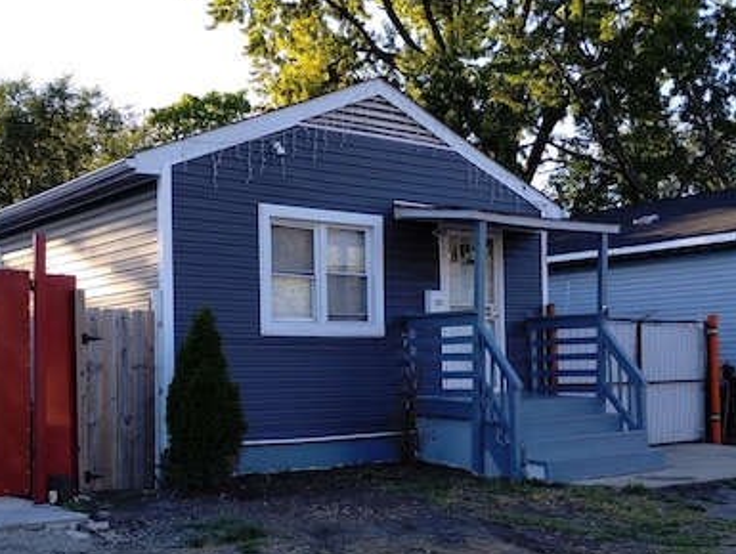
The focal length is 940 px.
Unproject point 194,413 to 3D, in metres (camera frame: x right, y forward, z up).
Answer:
(-1.65, 8.88, -1.30)

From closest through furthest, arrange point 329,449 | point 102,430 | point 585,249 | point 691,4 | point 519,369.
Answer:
point 102,430
point 329,449
point 519,369
point 585,249
point 691,4

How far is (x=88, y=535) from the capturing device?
696cm

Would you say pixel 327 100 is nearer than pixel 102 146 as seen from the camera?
Yes

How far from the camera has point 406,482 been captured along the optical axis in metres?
9.65

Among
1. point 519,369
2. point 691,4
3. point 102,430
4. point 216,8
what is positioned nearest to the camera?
point 102,430

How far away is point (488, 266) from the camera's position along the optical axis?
12.6 metres

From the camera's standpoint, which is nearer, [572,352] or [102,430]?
[102,430]

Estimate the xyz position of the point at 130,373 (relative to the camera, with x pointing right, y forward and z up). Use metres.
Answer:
(-2.37, 9.39, -0.97)

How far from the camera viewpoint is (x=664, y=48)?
25477 mm

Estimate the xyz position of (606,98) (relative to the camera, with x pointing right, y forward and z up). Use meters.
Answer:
(6.89, 27.39, 5.14)

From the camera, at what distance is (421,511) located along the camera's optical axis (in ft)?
26.4

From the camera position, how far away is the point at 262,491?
900 cm

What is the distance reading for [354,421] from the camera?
11.0 meters

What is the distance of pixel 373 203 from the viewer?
11495mm

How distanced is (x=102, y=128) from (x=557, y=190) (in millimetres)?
16700

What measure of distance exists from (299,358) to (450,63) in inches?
684

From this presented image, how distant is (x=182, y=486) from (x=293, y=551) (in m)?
2.82

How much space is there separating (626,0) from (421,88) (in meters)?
5.98

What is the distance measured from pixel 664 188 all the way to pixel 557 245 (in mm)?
16174

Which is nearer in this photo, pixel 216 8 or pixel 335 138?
pixel 335 138

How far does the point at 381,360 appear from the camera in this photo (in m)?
11.3

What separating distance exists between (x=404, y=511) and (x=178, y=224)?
12.8ft
